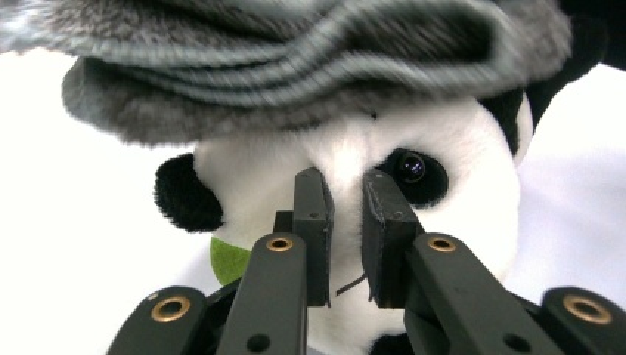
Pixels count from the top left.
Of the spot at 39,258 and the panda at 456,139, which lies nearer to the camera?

the panda at 456,139

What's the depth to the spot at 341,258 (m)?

0.099 m

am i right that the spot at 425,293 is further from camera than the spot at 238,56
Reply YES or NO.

NO

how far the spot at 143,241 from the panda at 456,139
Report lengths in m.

0.173 m

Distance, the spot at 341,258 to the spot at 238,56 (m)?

0.073 m

